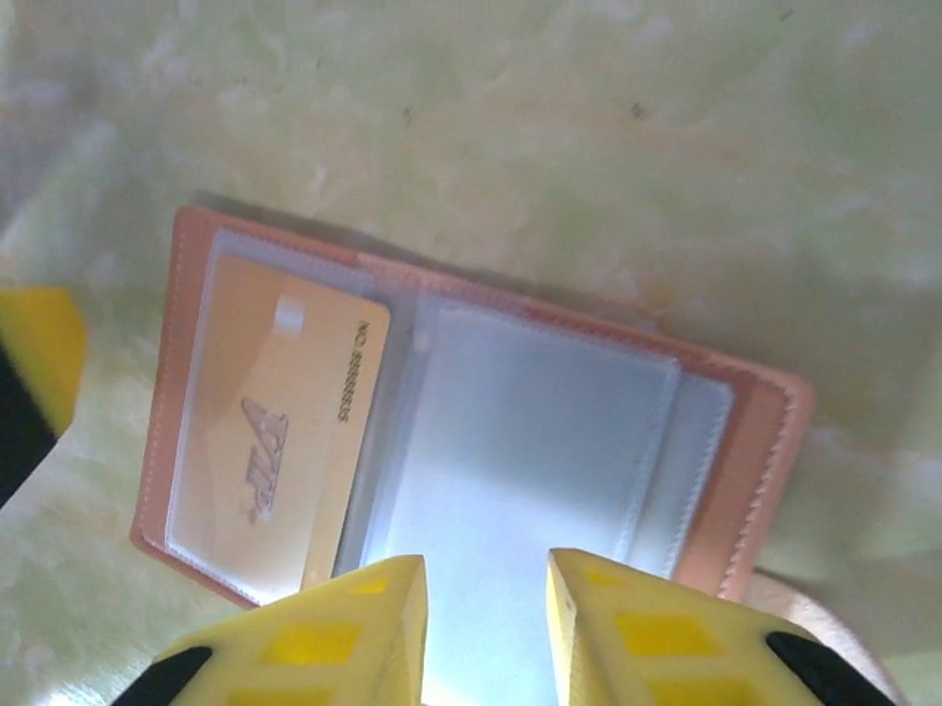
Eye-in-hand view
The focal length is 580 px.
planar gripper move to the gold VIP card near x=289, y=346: left by 2.0 inches, up by 0.4 inches
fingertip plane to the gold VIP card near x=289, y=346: 2.8 inches
